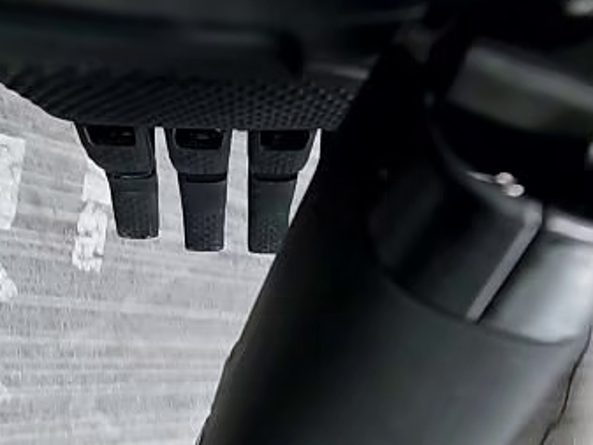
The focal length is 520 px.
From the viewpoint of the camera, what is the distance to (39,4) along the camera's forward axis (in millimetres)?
49

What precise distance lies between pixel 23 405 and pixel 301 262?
67.3 cm

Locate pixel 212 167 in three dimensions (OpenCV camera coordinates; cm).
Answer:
(-2.2, -1.4, 13.9)

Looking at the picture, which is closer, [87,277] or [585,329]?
[585,329]

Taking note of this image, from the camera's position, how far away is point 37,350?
613mm

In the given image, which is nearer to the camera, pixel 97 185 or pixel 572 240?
pixel 572 240

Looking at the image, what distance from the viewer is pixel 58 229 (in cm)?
64.1

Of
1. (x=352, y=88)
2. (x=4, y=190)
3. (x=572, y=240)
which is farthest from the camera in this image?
(x=4, y=190)

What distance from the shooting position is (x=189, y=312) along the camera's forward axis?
0.77 m

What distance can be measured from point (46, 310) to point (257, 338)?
0.65 meters

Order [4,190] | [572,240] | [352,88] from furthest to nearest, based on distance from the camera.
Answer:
[4,190] → [352,88] → [572,240]

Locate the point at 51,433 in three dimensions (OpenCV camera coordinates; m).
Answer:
(-0.311, 0.268, 0.616)

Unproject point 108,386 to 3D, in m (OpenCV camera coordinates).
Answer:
(-0.256, 0.222, 0.674)

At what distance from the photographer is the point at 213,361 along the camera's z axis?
80.0 cm

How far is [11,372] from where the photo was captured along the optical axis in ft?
1.93

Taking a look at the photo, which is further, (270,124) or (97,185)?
(97,185)

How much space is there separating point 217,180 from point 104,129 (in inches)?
1.87

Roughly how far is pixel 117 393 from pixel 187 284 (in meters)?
0.19

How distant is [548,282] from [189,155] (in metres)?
0.10

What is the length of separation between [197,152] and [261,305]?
74mm

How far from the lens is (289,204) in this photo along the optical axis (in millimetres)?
152

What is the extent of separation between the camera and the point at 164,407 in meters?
0.73

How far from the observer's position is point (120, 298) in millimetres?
697
